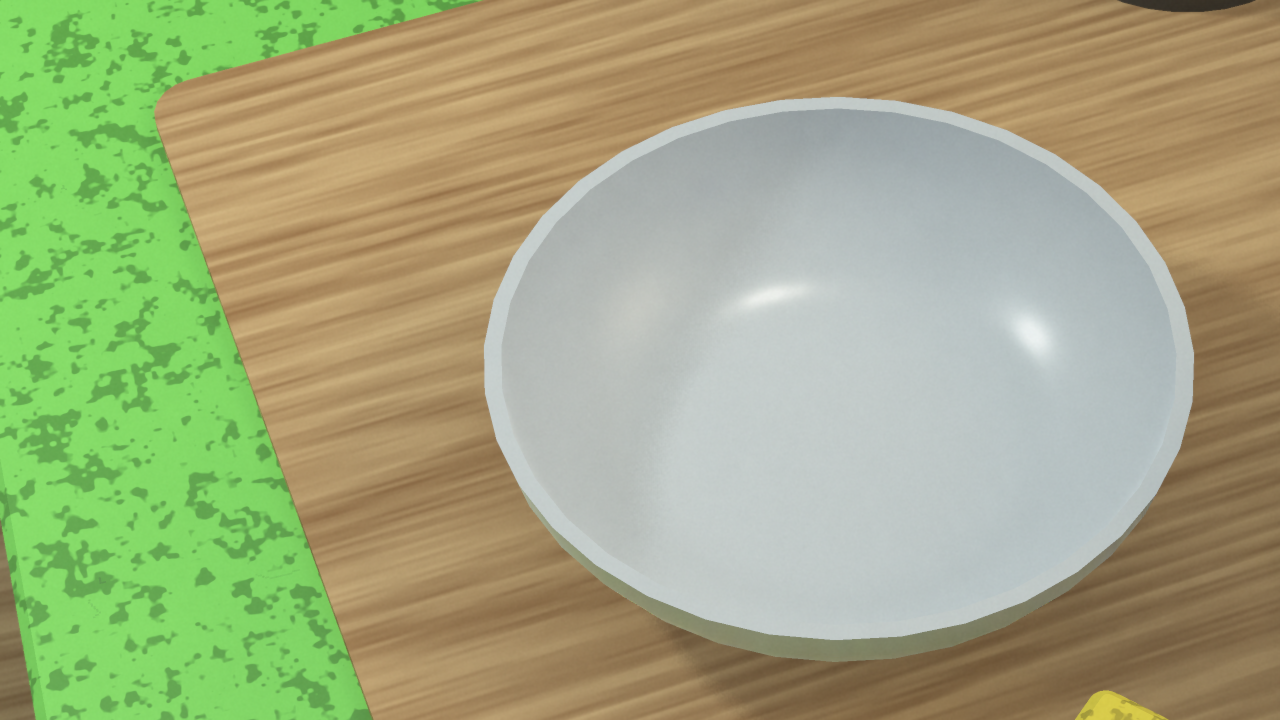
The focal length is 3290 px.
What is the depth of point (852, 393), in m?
0.60
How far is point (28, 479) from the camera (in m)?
0.60
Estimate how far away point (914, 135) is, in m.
0.60
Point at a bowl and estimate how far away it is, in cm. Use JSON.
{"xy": [838, 376], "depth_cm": 59.8}
